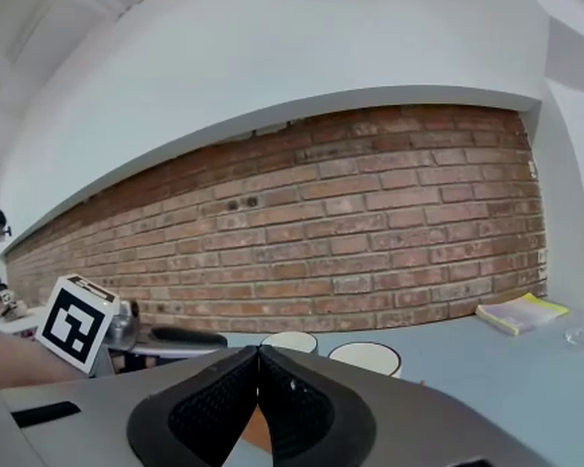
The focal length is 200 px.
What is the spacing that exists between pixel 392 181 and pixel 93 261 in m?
1.393

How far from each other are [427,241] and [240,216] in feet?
1.911

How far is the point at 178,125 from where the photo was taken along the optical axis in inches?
21.68

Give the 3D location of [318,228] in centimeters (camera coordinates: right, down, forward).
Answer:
(7.9, -1.6, 61.7)

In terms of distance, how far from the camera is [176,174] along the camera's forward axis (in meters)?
0.700

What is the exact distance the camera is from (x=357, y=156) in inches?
23.93

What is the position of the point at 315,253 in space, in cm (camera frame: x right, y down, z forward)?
(7.1, 6.0, 61.5)

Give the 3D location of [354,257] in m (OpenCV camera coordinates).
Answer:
(0.185, 0.069, 0.598)

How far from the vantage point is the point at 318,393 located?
63mm

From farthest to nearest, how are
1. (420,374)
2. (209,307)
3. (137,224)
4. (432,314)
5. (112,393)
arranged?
(137,224), (209,307), (432,314), (420,374), (112,393)

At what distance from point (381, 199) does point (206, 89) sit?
632mm

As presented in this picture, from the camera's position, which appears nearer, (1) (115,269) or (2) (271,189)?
(2) (271,189)

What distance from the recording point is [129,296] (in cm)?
72.3

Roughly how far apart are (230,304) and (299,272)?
0.861 ft

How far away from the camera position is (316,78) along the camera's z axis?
1.618ft

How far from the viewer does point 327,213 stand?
0.615m

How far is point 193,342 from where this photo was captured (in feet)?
0.627

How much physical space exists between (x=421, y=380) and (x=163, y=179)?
1.002m

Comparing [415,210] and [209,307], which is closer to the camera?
[415,210]

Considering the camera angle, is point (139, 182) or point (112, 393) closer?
point (112, 393)

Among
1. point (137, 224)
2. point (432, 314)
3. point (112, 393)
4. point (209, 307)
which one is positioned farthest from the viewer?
point (137, 224)

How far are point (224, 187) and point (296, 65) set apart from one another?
442mm

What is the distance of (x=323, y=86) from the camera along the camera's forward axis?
490 millimetres
